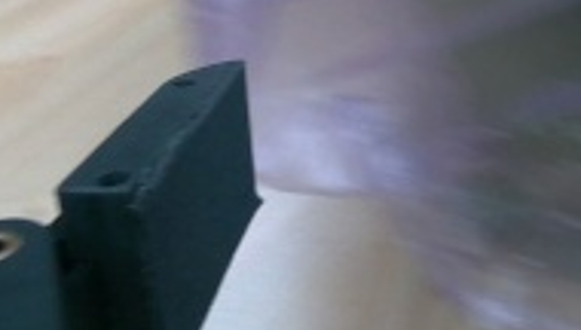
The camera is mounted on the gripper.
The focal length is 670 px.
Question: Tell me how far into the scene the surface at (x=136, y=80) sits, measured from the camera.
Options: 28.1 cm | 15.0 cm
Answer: 28.1 cm

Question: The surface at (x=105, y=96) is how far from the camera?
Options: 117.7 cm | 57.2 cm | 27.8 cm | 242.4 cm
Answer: 27.8 cm

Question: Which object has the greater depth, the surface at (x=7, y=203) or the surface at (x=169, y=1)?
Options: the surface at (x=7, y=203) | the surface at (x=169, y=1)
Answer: the surface at (x=169, y=1)

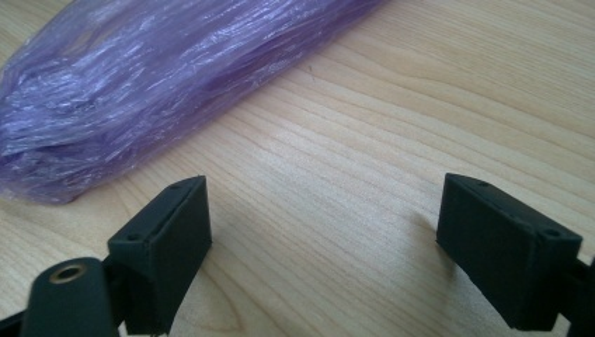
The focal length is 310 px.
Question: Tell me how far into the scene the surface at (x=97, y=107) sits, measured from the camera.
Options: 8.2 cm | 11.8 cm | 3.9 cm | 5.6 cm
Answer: 11.8 cm

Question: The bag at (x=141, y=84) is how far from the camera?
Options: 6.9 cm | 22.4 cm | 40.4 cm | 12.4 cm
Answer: 12.4 cm

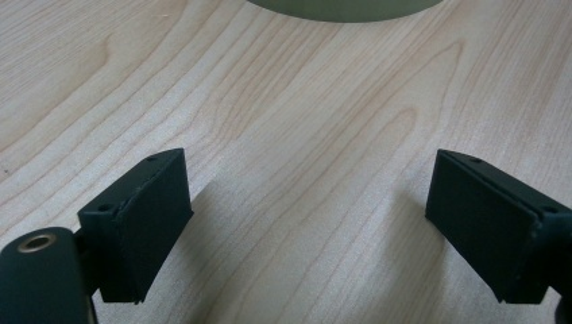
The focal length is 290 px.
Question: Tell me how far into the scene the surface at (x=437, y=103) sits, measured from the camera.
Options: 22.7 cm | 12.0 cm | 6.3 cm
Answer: 12.0 cm

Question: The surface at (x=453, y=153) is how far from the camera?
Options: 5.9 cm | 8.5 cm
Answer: 8.5 cm

